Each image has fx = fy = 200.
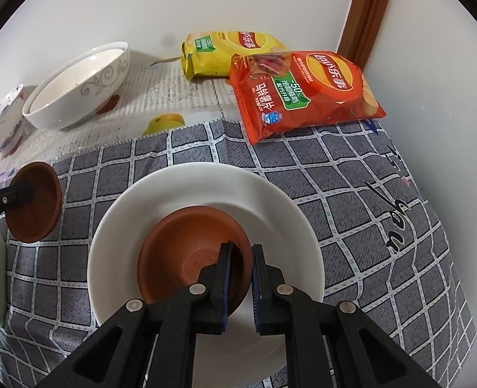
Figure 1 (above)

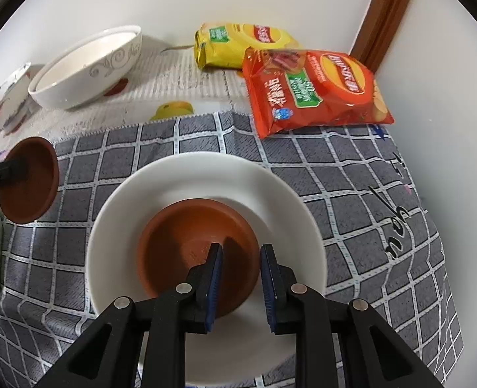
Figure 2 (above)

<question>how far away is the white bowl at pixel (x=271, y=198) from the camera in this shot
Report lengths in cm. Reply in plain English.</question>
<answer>Estimated at 11.5 centimeters.</answer>
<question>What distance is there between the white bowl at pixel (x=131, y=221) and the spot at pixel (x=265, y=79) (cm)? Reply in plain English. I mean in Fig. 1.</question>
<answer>I'd say 17.2 centimeters.</answer>
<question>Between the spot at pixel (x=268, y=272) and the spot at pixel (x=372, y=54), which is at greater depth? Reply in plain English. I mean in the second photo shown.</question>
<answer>It's the spot at pixel (x=372, y=54).</answer>
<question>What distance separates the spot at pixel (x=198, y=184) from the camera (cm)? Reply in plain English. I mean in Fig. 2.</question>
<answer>12.0 centimeters or so.</answer>
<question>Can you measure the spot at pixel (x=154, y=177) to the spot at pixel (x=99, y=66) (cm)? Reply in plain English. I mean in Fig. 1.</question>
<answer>Around 32.7 centimeters, point to point.</answer>
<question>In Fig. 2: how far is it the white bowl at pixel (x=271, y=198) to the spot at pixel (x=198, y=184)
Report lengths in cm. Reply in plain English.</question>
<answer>Close to 4.3 centimeters.</answer>
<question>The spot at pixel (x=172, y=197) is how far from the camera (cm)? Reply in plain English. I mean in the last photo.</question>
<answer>Estimated at 11.8 centimeters.</answer>
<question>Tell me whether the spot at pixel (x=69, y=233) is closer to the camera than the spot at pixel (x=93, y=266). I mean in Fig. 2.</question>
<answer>No</answer>
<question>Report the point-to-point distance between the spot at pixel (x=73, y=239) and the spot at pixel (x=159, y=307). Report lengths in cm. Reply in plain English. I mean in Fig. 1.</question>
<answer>Looks like 14.0 centimeters.</answer>
